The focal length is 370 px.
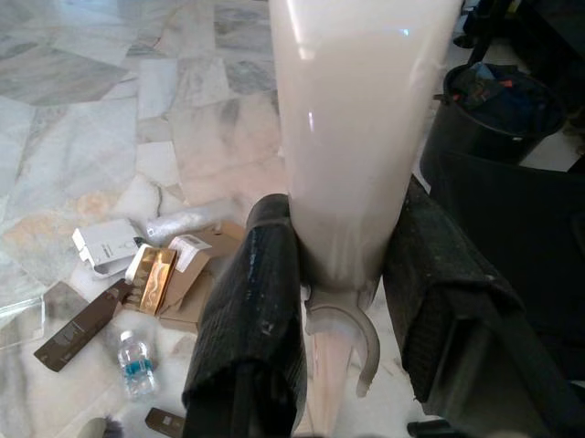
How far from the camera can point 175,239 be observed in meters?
0.817

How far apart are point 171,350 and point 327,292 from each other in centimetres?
73.9

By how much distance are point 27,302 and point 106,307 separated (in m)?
0.183

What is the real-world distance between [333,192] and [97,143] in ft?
3.846

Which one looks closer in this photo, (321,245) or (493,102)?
(321,245)

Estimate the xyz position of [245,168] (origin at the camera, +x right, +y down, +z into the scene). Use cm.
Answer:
(-13.4, -13.1, 104.0)

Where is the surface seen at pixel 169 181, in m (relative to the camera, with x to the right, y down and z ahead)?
(-0.332, -0.091, 0.996)

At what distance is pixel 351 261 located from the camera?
73mm

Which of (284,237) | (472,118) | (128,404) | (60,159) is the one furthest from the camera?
(60,159)

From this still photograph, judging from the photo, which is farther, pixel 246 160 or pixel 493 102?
pixel 246 160

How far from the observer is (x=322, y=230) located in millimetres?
69

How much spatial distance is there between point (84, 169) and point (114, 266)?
35.9 cm

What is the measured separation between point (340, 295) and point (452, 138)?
94.2 cm

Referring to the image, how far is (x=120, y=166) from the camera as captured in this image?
1.018m

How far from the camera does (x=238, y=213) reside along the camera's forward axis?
3.090ft

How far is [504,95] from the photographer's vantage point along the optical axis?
0.888 meters

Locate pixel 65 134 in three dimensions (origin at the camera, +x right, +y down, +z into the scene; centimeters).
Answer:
(-66.7, -23.6, 108.3)

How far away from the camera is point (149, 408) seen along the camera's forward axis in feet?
2.167

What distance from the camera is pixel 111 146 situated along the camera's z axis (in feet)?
3.485

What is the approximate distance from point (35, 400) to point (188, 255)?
1.197 ft

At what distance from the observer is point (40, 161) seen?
1011mm

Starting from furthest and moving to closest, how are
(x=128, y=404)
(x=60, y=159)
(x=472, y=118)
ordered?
(x=60, y=159), (x=472, y=118), (x=128, y=404)
